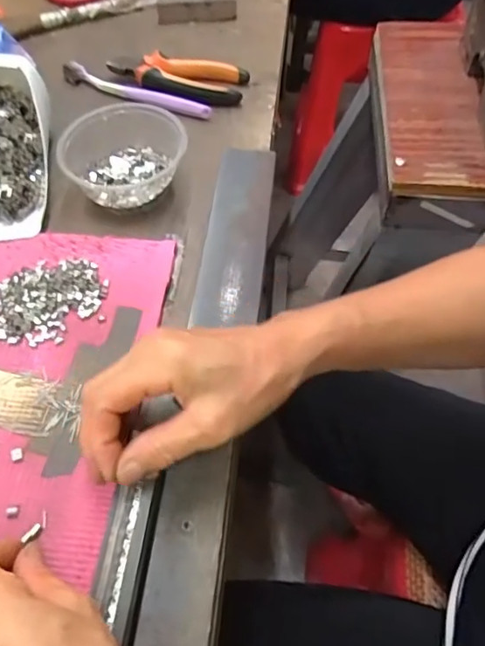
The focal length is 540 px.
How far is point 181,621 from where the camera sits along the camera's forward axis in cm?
30.9

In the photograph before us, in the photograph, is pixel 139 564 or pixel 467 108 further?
pixel 467 108

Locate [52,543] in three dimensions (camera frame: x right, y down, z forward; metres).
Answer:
(-0.107, 0.122, 0.313)

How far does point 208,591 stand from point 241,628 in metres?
0.268

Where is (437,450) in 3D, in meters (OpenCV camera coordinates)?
(0.186, 0.119, 0.568)

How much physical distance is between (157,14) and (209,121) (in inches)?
8.37

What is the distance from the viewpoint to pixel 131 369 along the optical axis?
0.930 feet

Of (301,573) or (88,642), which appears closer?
(88,642)

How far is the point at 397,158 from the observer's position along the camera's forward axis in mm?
540

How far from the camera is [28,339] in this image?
37.5cm

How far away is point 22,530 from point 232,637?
30.7 cm

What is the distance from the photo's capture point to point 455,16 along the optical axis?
3.460ft

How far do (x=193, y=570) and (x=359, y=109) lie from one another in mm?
663

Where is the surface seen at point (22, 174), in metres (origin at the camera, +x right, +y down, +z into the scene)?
(-0.189, -0.128, 0.435)

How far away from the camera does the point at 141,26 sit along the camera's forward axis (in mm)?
614

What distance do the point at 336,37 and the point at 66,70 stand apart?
2.557 feet

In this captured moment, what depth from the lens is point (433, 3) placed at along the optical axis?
102.3cm

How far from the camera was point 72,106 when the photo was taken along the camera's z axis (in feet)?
1.841

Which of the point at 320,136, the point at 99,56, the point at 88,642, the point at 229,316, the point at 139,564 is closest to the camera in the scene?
the point at 88,642

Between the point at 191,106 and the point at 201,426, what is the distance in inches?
13.86

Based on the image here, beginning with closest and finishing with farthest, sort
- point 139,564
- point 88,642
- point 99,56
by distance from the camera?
point 88,642 → point 139,564 → point 99,56

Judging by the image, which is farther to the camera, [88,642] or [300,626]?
[300,626]

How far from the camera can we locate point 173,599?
0.315 meters
